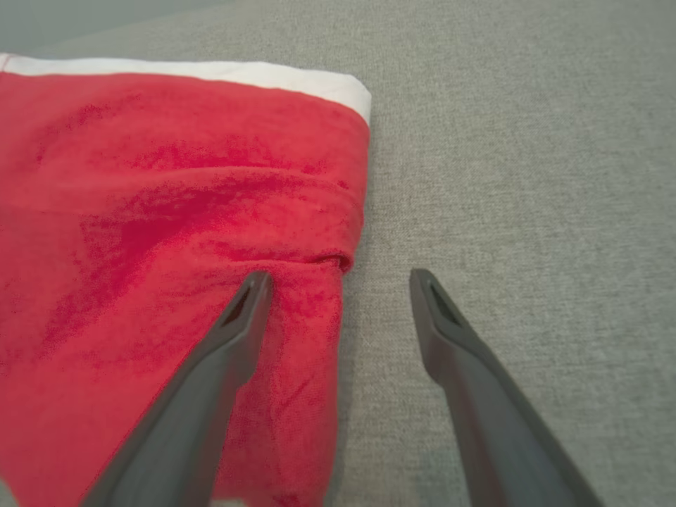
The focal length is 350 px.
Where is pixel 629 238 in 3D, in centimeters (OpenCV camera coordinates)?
(10.5, -0.5, 12.6)

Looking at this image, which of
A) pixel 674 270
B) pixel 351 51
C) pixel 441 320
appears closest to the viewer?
pixel 441 320

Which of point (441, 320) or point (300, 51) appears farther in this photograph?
point (300, 51)

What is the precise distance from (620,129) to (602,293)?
0.263 ft

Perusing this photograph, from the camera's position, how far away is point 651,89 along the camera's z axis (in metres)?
0.16

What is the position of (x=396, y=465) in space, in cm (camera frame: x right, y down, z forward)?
(1.7, 6.4, 10.4)

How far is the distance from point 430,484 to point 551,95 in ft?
0.56

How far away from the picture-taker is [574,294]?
119 mm

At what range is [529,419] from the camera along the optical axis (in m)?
0.06

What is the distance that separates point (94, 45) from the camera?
24.8 cm

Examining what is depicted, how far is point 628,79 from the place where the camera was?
0.531ft

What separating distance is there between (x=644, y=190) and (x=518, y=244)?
2.24 inches

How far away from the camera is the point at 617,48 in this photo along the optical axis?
0.17 meters

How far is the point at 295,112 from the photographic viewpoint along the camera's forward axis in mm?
143

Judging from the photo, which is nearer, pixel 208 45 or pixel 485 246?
pixel 485 246

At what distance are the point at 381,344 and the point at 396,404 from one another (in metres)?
0.02

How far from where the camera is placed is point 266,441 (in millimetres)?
97

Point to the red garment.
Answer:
[108, 232]
